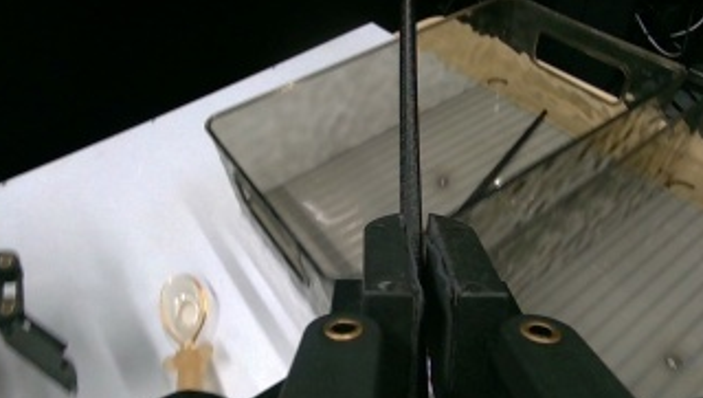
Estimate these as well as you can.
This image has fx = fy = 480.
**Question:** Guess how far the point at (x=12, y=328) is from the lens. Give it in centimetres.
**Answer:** 21.3

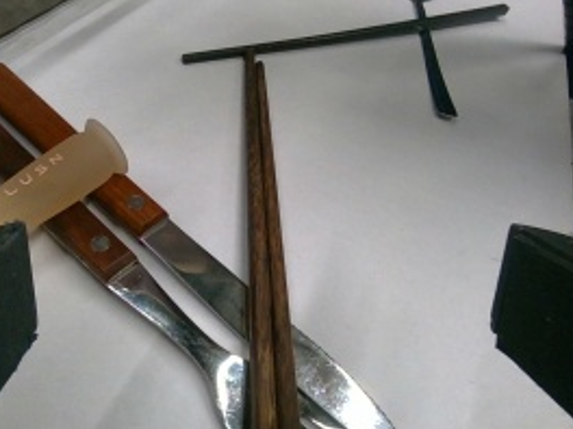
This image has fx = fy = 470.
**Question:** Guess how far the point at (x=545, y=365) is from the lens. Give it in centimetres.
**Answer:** 7.5

